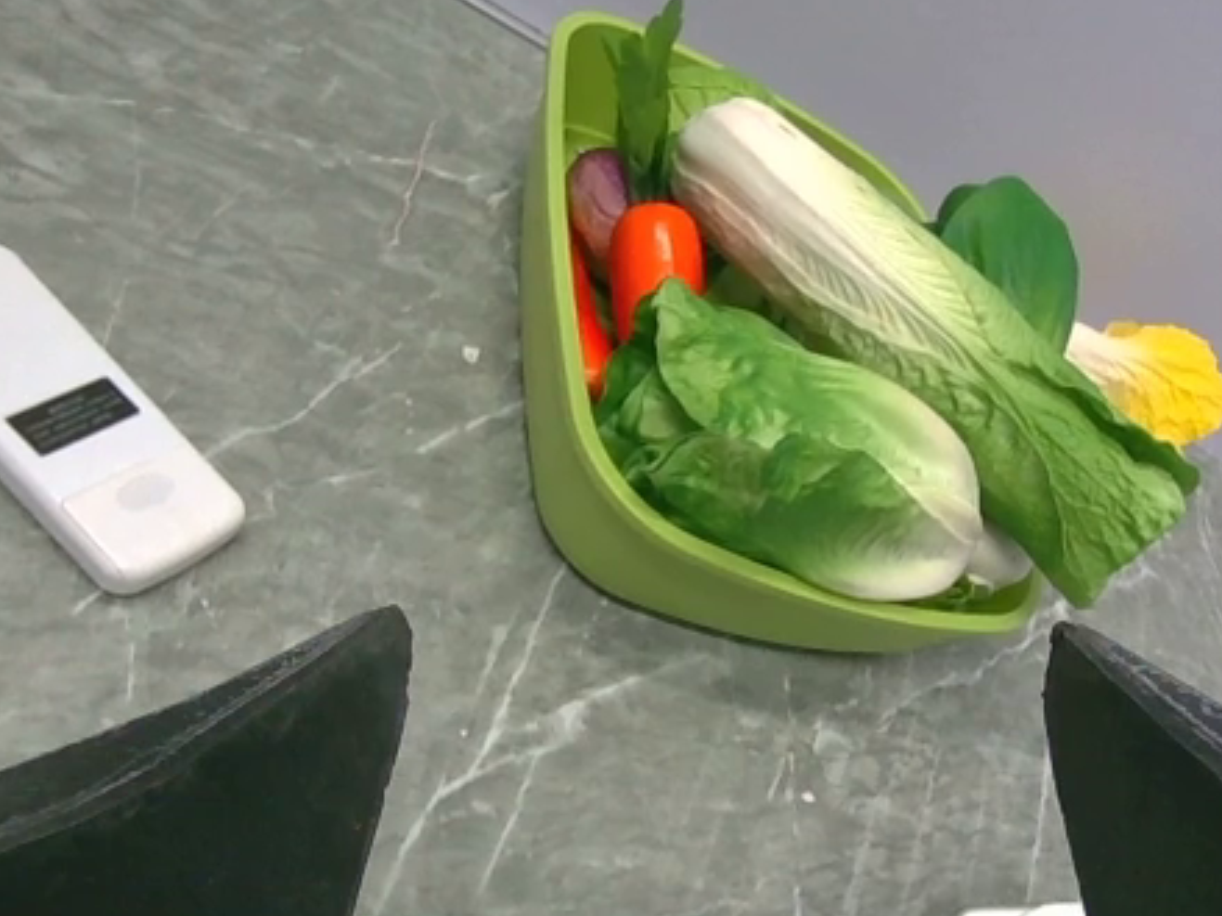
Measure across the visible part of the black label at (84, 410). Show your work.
True size ~ 3.4 cm
Endpoints: (23, 438), (122, 393)
Size in pixels = sqrt((122 - 23)**2 + (438 - 393)**2) = 109 px
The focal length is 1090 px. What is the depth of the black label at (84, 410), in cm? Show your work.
Depth = focal length * true size / size in pixels = 1090 * 3.4 / 109 = 34.0 cm
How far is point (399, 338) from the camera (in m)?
0.491
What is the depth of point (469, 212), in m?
0.564
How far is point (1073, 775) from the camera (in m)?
0.134
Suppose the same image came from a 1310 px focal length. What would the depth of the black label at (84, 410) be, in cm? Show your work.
Depth = focal length * true size / size in pixels = 1310 * 3.4 / 109 = 40.9 cm
